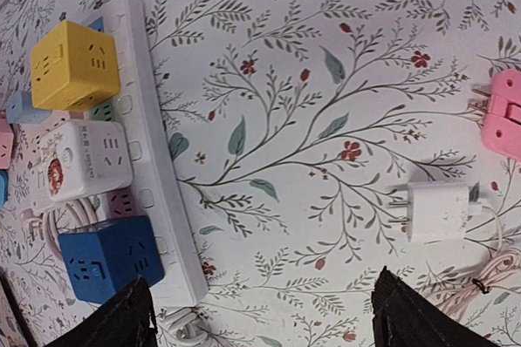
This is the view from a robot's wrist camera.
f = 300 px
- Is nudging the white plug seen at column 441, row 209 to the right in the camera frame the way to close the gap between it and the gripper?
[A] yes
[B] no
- B
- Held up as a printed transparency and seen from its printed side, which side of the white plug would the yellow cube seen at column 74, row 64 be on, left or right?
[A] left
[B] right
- A
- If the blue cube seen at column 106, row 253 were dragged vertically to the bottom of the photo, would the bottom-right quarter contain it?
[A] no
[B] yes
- A
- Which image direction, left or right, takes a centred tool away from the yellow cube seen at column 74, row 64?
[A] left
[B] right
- B
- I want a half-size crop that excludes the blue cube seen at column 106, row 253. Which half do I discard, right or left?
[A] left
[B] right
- A
